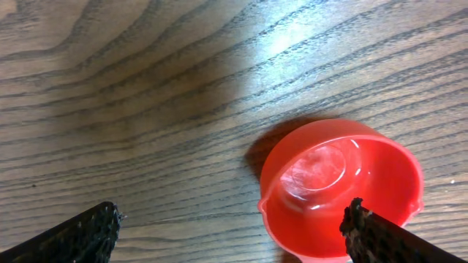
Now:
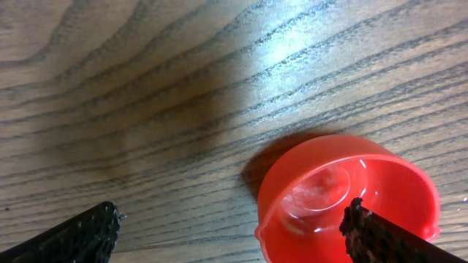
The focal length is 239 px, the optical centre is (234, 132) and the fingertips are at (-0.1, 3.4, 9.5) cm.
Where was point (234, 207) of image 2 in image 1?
[238, 187]
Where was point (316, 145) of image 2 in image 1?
[314, 128]
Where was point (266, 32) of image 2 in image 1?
[269, 24]
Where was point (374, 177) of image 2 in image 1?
[367, 158]
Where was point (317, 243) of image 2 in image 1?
[315, 220]
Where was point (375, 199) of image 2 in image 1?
[368, 179]
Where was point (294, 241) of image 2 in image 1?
[293, 218]
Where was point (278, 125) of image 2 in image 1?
[279, 110]
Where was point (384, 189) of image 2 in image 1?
[376, 170]
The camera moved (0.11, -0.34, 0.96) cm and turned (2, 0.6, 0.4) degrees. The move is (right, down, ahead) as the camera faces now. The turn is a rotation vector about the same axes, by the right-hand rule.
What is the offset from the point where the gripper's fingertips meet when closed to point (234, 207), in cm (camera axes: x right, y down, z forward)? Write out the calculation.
Same point in image 1: (238, 187)
Lens distortion: small, but there's too little parallax to triangulate reliably
Depth ~ 11.6 cm
Right of the camera = (x - centre x) * depth / focal length = (234 - 234) * 11.6 / 239 = 0.0 cm
Down from the camera = (y - centre y) * depth / focal length = (207 - 132) * 11.6 / 239 = 3.6 cm
From the fingertips = (right, down, depth) - fingertips = (0.0, 3.6, 11.6) - (-0.1, 3.4, 9.5) = (0.1, 0.2, 2.1) cm
If I closed now, would that point be between the fingertips? no
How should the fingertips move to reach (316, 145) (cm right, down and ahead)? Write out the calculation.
Same point in image 1: (314, 128)
Lens distortion: small
Corrected for the turn = (314, 128) rotated by (-2, -0.6, -0.4) degrees = (311, 136)
Parallax in y = 136 - 145 = -9 px, too small to triangulate
Depth ~ 9.3 cm
Right of the camera = (x - centre x) * depth / focal length = (316 - 234) * 9.3 / 239 = 3.2 cm
Down from the camera = (y - centre y) * depth / focal length = (145 - 132) * 9.3 / 239 = 0.5 cm
From the fingertips = (right, down, depth) - fingertips = (3.2, 0.5, 9.3) - (-0.1, 3.4, 9.5) = (3.3, -2.9, -0.2) cm
If I closed now, would that point be between the fingertips? no
